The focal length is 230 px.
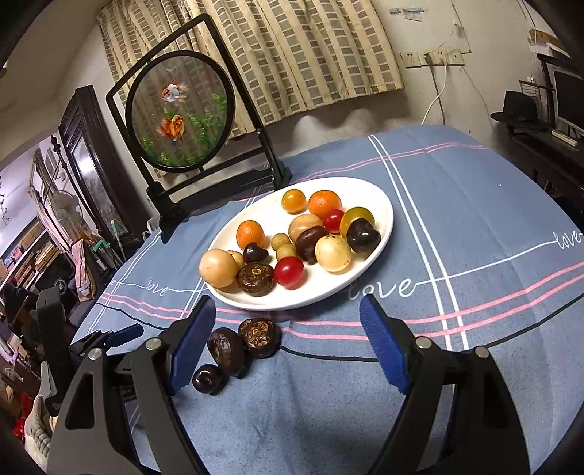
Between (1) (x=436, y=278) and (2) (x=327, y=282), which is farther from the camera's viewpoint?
(2) (x=327, y=282)

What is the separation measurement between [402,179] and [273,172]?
247 mm

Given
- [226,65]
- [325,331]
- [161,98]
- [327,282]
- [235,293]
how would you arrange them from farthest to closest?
[161,98] → [226,65] → [235,293] → [327,282] → [325,331]

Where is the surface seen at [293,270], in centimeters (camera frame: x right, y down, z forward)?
(0.4, 3.3, 22.6)

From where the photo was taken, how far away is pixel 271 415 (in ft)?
0.45

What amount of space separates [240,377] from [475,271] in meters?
0.23

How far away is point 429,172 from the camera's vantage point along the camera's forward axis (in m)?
0.29

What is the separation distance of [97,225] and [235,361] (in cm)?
212.4

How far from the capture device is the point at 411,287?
0.585 ft

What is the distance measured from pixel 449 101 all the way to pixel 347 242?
107.1 cm

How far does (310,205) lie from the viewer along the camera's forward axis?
0.999 ft

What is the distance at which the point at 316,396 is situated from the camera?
0.454 ft

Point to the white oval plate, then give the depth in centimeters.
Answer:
[380,199], 26.3 centimeters

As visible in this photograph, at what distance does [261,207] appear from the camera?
0.39 m

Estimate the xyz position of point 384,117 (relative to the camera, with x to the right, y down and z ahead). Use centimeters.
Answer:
(44.2, -56.1, 87.0)

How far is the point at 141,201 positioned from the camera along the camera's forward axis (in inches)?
57.30

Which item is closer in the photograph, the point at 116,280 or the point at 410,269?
the point at 410,269

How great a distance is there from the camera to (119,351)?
248 mm
